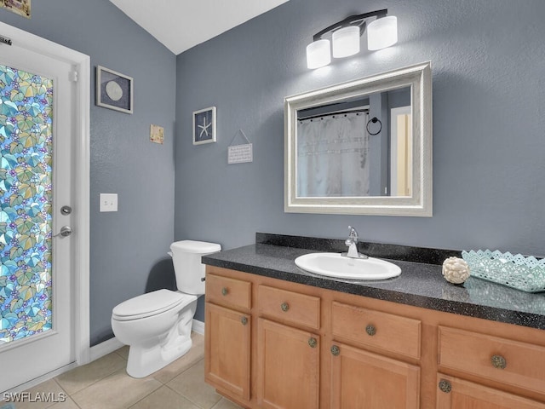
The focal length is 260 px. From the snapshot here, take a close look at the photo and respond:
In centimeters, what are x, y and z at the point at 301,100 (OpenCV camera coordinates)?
(19, -66, 167)

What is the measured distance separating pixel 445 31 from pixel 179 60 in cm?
210

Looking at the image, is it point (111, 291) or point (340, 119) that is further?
point (111, 291)

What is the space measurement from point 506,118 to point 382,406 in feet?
4.27

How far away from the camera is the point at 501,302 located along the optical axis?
2.63 feet

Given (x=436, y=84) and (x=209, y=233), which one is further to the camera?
(x=209, y=233)

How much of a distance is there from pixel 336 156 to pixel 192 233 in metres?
1.42

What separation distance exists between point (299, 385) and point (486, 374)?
0.70 meters

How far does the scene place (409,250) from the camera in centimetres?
135

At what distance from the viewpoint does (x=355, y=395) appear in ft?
3.31

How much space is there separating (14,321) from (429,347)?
2185 millimetres

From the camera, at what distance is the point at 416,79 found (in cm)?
132

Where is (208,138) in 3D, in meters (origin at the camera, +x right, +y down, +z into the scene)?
(-0.53, -0.55, 2.16)

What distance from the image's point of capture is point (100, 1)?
1.86 m

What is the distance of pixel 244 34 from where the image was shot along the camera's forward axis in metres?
1.97

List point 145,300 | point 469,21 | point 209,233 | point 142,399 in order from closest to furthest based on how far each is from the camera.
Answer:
point 469,21 < point 142,399 < point 145,300 < point 209,233

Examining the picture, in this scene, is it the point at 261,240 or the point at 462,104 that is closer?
the point at 462,104

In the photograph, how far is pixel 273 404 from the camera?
122 centimetres

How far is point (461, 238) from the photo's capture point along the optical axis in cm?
125

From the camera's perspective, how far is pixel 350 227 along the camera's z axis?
1431 millimetres

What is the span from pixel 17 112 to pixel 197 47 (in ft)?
4.52

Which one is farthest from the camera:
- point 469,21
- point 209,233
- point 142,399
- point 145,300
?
point 209,233

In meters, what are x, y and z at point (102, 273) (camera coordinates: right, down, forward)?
(-1.25, 0.51, 1.92)
